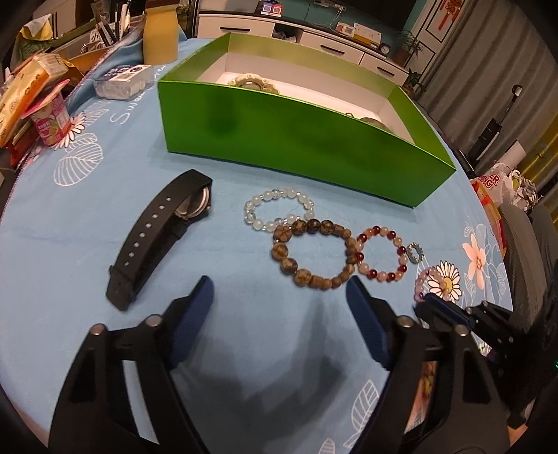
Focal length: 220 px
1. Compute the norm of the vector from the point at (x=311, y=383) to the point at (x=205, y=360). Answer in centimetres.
7.0 centimetres
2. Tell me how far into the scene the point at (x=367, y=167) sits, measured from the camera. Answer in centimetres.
17.3 centimetres
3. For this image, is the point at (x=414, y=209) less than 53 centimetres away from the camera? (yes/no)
yes
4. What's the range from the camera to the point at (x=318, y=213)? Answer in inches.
7.0 inches
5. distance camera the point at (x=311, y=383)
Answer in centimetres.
11.0 centimetres
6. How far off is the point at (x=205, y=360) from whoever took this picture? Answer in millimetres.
104 millimetres
